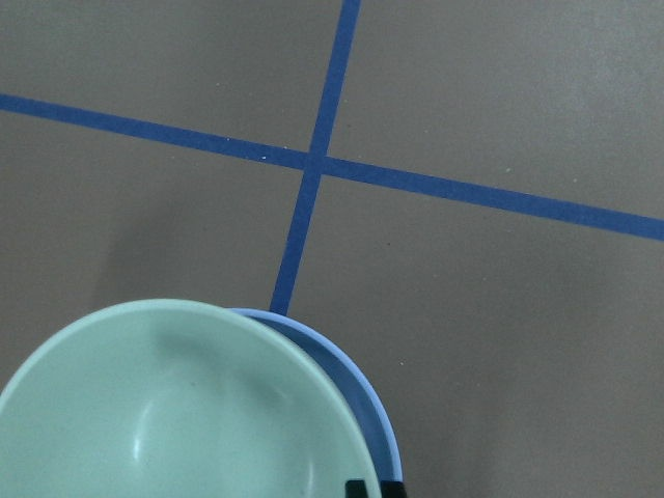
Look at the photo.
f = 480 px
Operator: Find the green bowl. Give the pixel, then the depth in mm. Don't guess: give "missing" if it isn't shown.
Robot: (176, 415), 203 mm
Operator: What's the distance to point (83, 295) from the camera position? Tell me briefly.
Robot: 272 mm or so.
